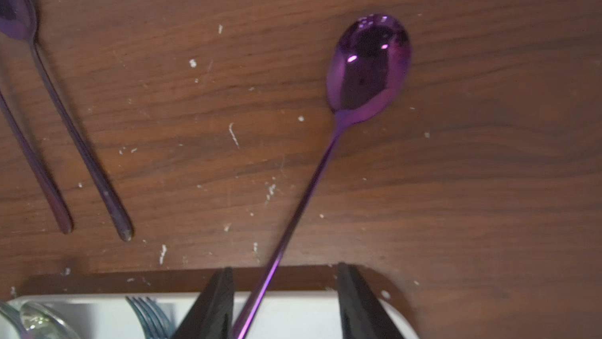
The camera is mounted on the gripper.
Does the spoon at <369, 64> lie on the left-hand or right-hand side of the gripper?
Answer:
Right.
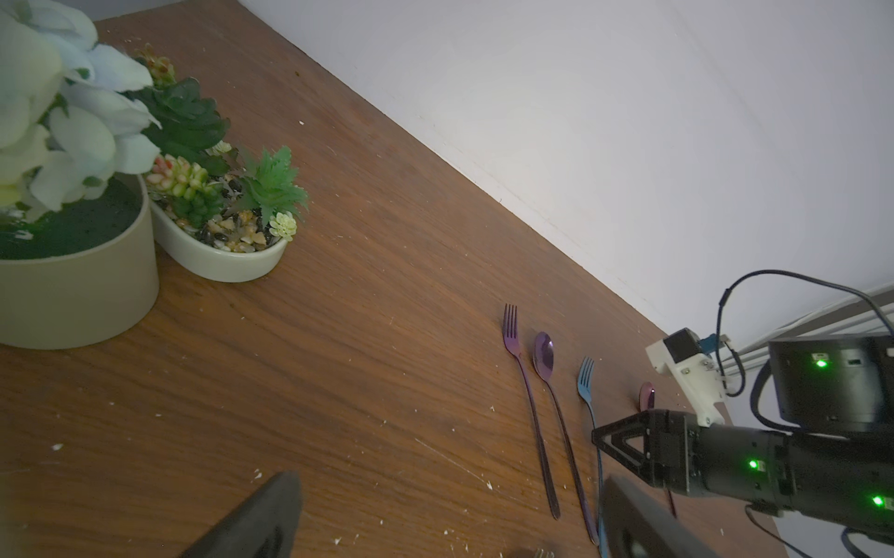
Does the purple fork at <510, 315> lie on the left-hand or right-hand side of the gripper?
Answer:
Right.
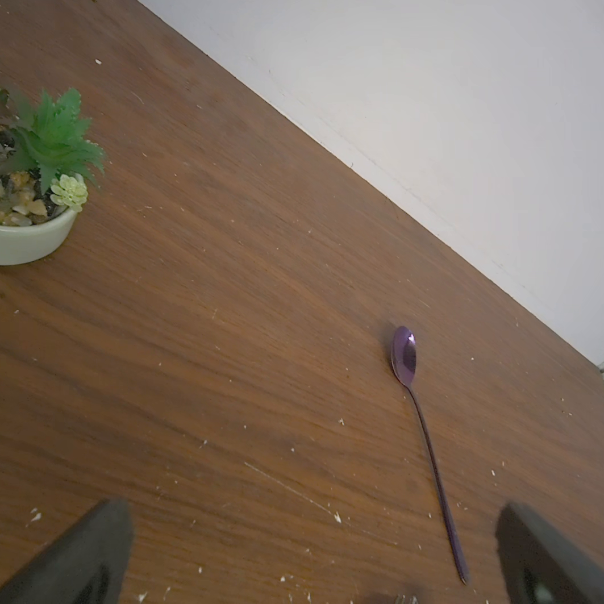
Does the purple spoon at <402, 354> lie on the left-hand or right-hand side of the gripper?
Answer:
Right.
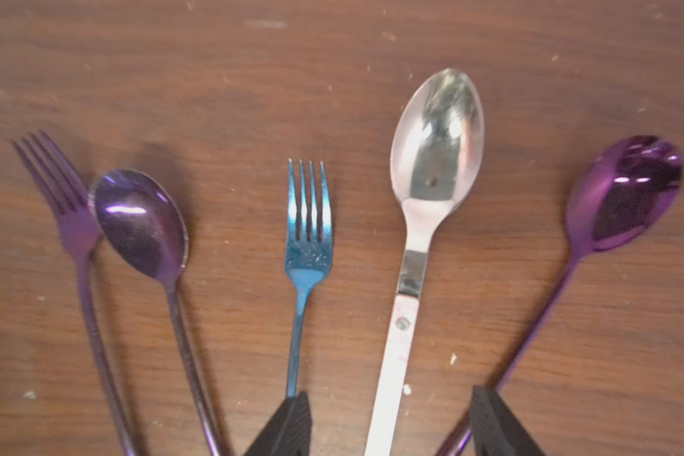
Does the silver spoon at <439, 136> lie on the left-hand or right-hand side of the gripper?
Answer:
Right.
